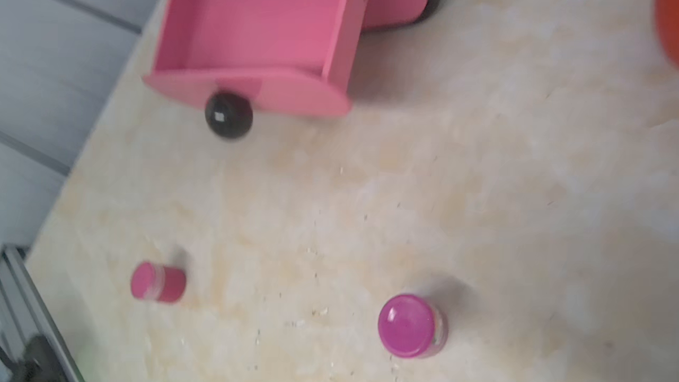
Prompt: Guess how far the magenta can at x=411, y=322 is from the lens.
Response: 19.3 cm

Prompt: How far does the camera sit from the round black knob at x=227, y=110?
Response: 22.8 cm

